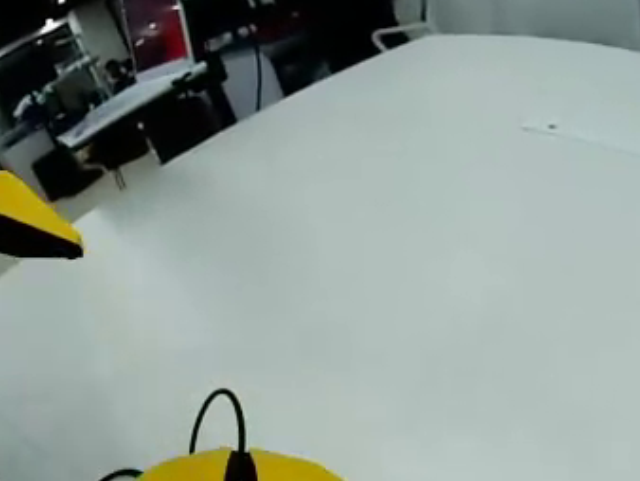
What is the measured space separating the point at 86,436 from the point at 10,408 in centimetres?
9.5

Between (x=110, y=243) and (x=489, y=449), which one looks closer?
(x=489, y=449)

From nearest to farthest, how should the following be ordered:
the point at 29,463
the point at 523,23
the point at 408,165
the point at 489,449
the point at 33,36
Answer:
the point at 489,449, the point at 29,463, the point at 408,165, the point at 523,23, the point at 33,36

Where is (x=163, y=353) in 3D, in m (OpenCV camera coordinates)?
(-0.103, 0.076, 0.245)

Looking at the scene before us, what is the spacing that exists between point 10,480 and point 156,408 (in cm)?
12.0

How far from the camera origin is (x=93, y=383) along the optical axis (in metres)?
0.232

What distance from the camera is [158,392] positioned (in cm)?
21.8

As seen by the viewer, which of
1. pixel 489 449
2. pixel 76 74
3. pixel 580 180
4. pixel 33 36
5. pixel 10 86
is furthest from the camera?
pixel 33 36

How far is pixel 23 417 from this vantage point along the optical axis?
210 mm

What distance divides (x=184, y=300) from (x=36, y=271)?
10.42 inches

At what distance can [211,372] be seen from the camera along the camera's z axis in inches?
8.86

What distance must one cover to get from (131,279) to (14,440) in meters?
0.179

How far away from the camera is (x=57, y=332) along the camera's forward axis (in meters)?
0.288

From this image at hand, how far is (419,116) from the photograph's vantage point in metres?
0.487

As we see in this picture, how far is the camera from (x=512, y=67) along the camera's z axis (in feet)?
1.978

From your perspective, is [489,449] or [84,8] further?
[84,8]

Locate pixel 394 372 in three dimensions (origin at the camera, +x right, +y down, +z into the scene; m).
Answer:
(0.041, 0.068, 0.200)

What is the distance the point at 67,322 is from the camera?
0.975 ft

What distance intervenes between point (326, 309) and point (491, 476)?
14.3cm

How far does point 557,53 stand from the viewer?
63.8 cm

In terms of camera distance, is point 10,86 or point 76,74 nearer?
point 10,86

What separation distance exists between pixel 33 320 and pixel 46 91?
330.0 cm

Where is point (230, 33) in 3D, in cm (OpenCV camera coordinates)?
(-53.0, -135.9, 231.6)
